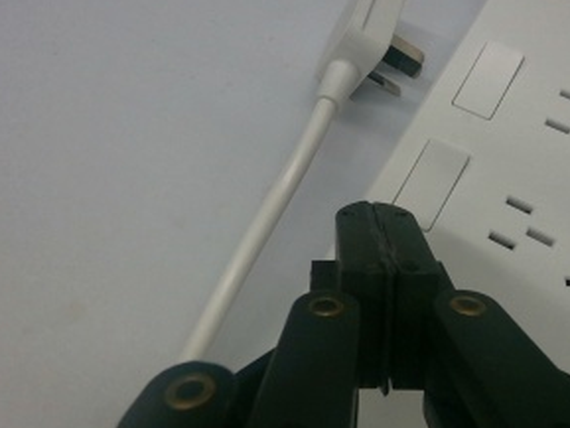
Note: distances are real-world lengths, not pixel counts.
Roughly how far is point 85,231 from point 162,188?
3.4 centimetres

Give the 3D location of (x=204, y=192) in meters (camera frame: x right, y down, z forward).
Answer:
(-0.031, -0.008, 0.172)

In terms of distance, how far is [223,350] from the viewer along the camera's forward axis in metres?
0.149

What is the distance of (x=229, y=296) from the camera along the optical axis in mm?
134

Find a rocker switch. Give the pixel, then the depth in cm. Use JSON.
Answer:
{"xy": [428, 178], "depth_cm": 12.9}

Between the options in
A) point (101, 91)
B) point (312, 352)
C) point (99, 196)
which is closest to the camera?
point (312, 352)

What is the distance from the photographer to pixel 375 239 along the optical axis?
8.4 cm

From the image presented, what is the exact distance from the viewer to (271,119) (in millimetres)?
178

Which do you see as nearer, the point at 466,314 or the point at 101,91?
the point at 466,314

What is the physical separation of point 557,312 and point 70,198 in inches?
7.05

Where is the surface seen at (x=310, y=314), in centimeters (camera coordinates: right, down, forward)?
(0.4, 1.6, 6.9)

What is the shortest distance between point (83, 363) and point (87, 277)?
0.031m

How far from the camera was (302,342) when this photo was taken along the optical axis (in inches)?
2.48

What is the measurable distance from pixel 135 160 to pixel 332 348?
0.146m

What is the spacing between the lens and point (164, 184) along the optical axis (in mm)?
177

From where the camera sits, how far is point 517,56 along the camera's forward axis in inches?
5.41

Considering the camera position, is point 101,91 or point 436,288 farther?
point 101,91

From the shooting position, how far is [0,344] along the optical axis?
0.165 meters
